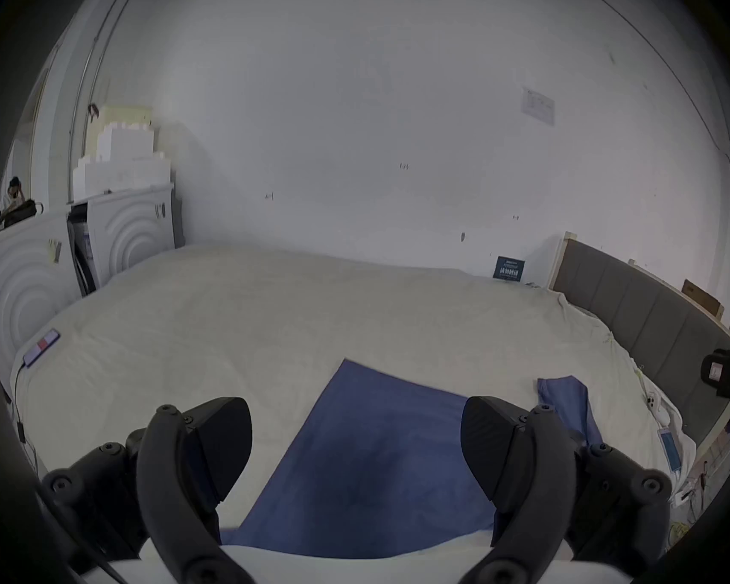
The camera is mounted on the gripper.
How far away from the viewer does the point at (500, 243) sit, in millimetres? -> 1115 mm.
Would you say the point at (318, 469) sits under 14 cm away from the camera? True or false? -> False.
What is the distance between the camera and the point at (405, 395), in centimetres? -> 41.6 cm.
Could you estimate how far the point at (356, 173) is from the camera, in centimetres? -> 103.8 cm.
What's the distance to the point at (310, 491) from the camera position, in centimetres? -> 24.2 cm.
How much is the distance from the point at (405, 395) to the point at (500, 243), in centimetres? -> 103.6 cm.
